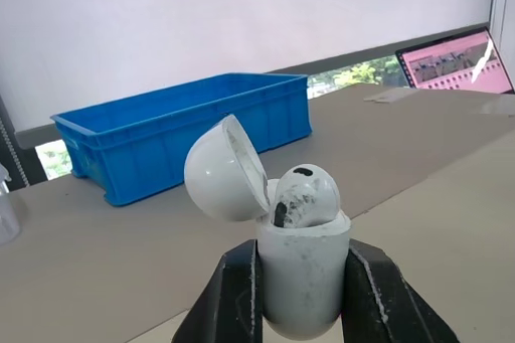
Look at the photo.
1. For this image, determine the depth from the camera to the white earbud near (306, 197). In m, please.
0.079 meters
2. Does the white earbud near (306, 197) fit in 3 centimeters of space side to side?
yes
